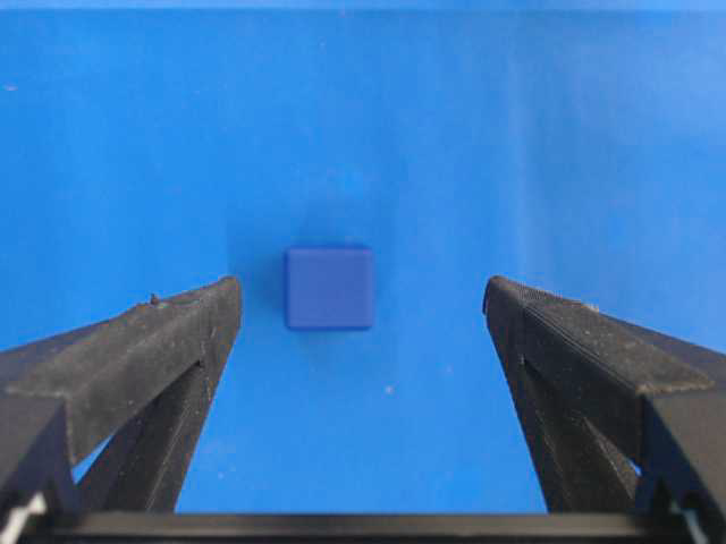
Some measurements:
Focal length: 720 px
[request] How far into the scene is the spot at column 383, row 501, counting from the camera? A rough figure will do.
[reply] It's roughly 362 millimeters from the lens.
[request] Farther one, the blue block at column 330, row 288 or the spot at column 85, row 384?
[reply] The blue block at column 330, row 288 is the more distant one.
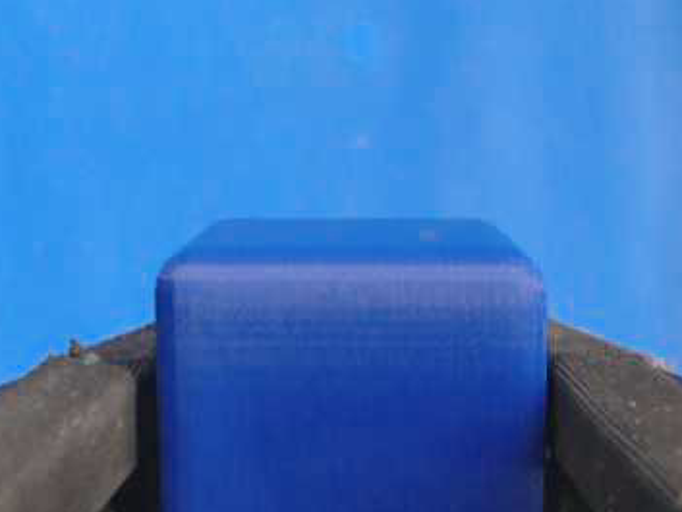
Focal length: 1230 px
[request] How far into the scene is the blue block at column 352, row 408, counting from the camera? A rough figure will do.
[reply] It's roughly 122 millimeters from the lens.
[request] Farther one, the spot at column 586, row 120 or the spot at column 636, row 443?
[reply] The spot at column 586, row 120 is the more distant one.
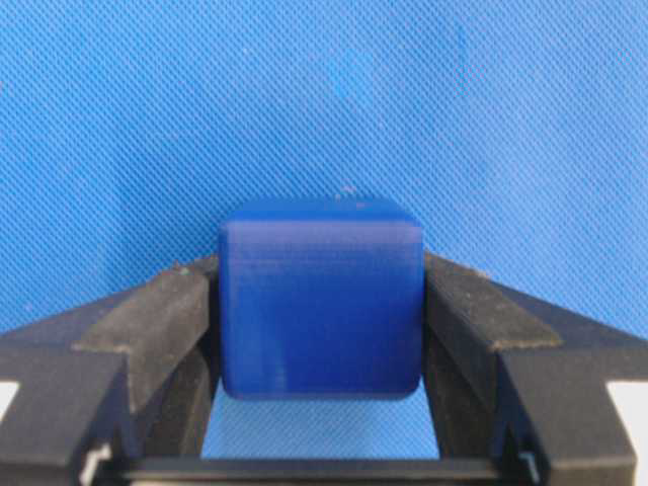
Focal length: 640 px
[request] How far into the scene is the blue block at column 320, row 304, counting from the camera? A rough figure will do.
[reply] It's roughly 132 millimeters from the lens.
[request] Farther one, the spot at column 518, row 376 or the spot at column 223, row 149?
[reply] The spot at column 223, row 149 is the more distant one.
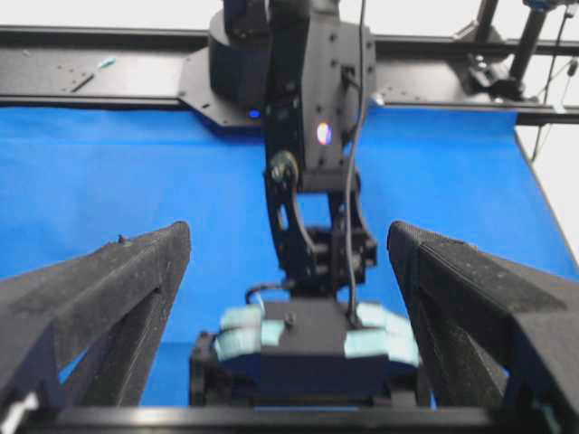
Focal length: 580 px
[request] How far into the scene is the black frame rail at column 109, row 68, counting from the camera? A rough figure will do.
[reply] It's roughly 757 millimeters from the lens.
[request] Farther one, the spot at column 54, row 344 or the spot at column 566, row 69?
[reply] The spot at column 566, row 69 is the more distant one.
